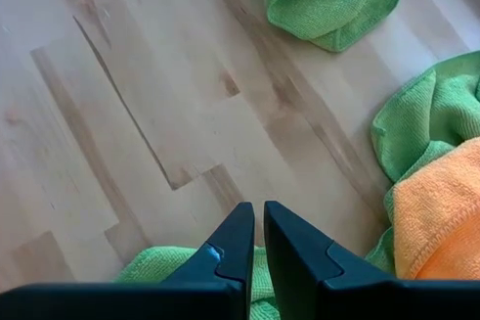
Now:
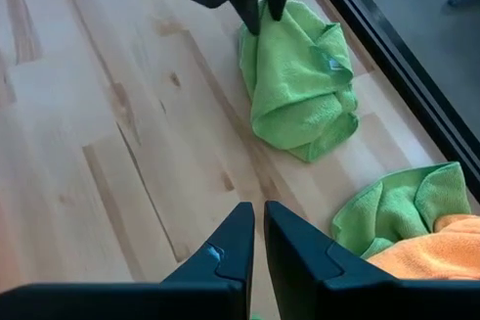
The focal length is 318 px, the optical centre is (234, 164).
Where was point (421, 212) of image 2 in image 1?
out of view
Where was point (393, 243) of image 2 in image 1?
[454, 145]
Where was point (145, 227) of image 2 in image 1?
[125, 148]
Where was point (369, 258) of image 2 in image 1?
[425, 166]
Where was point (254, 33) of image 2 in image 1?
out of view
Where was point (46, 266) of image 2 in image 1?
[0, 207]
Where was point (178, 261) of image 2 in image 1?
[173, 188]
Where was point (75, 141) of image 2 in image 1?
[20, 43]
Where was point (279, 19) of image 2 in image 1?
out of view
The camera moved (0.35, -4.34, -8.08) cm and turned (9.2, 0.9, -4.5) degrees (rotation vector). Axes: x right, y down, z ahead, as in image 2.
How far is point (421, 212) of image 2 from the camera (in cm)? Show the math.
Same point in image 1: out of view, so can't triangulate
Estimated depth ≈ 36.0 cm
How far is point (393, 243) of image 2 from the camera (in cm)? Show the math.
Same point in image 1: (454, 145)
Lens distortion: small
With the camera's turn undone = (454, 145) rotated by (-9.2, -0.9, 4.5) degrees = (447, 213)
Parallax in x = 447 - 393 = 54 px
Pixels from centre = 447 - 234 = 213 px
Depth = (focal length × move right - pixels from centre × move ahead) / parallax = (318 × 0.35 - 213 × (-8.08)) / 54 = (111.3 - (-1721.04)) / 54 = 1832.34 / 54 = 33.9 cm
